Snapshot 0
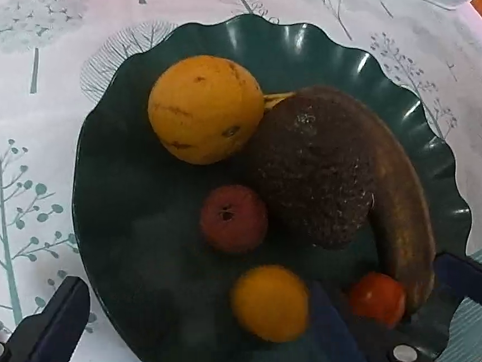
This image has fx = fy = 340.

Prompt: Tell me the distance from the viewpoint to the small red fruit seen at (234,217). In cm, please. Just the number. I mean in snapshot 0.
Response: 14.7

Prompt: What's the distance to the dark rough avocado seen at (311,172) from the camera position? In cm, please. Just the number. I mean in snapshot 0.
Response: 13.6

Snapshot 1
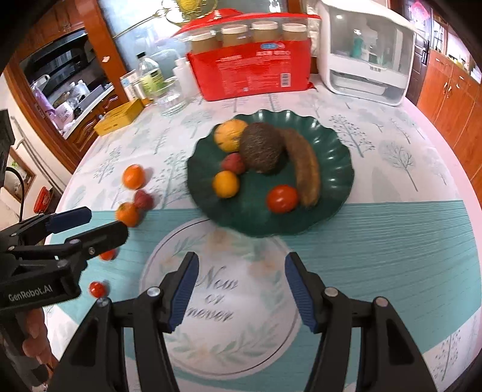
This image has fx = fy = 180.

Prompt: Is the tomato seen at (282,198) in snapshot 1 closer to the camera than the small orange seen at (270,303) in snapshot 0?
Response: no

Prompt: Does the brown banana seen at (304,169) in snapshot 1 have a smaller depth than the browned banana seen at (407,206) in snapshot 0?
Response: no

